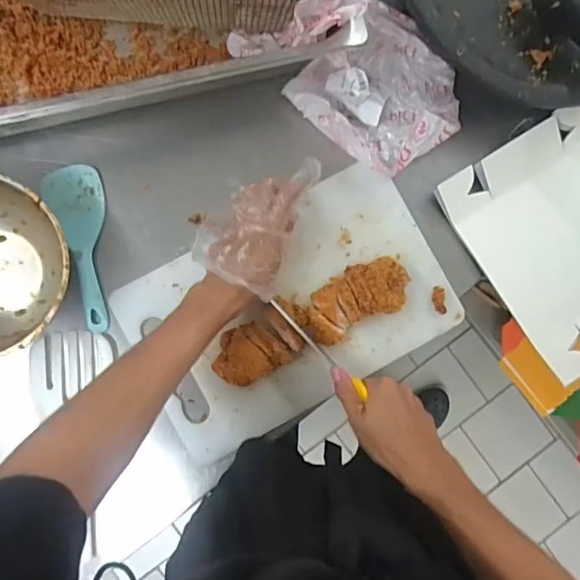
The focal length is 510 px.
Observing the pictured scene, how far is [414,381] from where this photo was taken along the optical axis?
1.452 meters

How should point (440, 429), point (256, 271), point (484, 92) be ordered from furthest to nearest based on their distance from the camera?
point (440, 429), point (484, 92), point (256, 271)

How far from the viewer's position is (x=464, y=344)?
1441 millimetres

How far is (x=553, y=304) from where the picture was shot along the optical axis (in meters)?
0.608

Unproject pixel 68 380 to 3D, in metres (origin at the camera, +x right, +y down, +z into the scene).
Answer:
(-0.256, 0.105, 0.584)

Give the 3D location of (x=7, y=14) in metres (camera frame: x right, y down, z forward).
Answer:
(-0.327, -0.320, 0.586)

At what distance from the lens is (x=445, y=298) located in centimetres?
60.4

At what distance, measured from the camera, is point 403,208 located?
2.018 ft

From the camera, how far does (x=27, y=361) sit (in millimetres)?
571

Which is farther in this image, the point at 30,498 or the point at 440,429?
the point at 440,429

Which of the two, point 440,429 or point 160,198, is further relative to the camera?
point 440,429

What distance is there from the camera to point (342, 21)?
494 mm

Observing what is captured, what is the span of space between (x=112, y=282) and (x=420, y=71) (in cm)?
44.9

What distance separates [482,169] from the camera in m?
0.602

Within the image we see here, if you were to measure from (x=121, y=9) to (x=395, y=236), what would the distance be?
426 millimetres

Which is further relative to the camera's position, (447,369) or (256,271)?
(447,369)

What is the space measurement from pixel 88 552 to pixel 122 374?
0.293 metres

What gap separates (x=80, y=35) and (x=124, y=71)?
65 mm

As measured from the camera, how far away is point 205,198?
0.611 meters

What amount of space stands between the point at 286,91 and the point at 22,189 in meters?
0.309

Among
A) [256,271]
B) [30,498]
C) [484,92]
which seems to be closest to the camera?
[30,498]

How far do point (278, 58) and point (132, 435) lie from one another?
0.396 meters

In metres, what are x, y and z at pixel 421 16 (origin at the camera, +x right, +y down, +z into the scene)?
(0.146, -0.303, 0.559)
